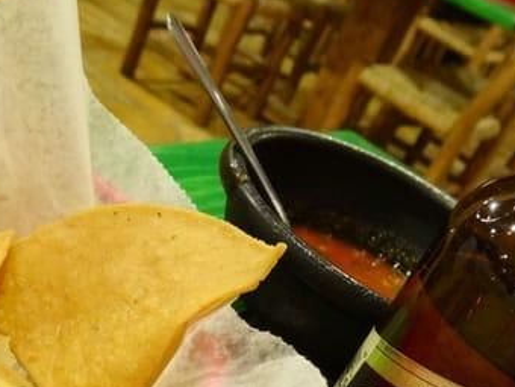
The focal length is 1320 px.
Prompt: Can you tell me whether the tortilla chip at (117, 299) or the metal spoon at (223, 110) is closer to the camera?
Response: The tortilla chip.

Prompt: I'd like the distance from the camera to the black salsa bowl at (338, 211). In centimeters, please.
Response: 49.5 centimeters.

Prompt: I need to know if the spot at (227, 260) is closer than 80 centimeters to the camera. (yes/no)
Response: Yes.

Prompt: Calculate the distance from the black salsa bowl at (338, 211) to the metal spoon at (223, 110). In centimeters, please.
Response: 6.4 centimeters.

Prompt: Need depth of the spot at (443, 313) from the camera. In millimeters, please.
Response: 364 millimeters.

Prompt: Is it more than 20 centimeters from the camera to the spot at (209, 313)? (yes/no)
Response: Yes.

